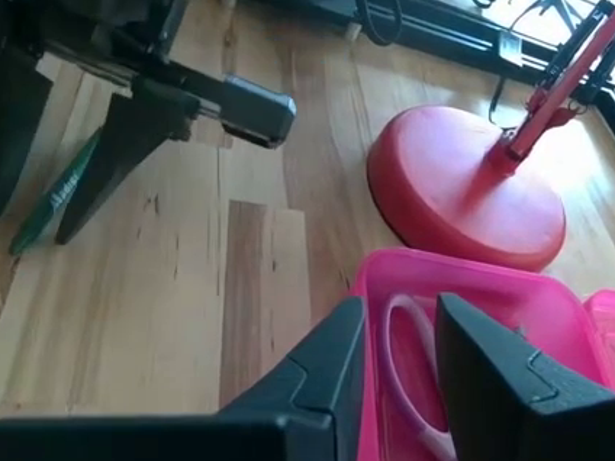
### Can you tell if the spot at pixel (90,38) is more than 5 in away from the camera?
yes

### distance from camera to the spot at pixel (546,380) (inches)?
2.4 in

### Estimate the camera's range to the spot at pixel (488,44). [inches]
17.8 in

